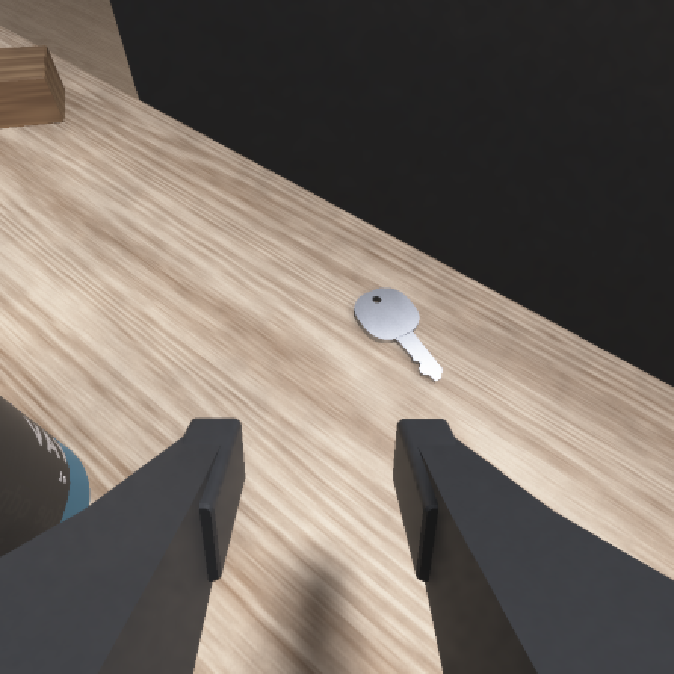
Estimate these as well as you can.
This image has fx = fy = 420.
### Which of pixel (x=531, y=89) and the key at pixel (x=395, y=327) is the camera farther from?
Pixel (x=531, y=89).

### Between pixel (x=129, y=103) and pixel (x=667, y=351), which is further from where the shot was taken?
Pixel (x=667, y=351).

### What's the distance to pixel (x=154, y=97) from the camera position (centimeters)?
51.5 centimeters.

